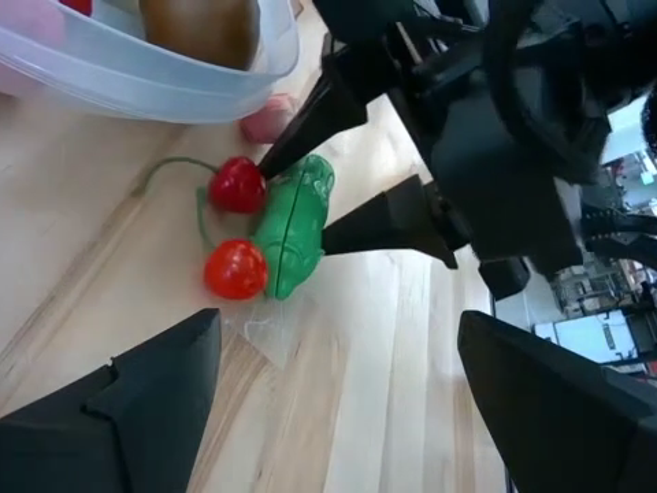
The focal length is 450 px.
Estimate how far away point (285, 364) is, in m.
0.21
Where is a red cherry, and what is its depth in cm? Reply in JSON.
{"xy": [236, 269], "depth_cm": 17.4}
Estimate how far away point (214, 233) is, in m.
0.20
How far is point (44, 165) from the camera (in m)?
0.15
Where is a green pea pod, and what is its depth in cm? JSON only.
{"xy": [288, 238], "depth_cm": 19.8}
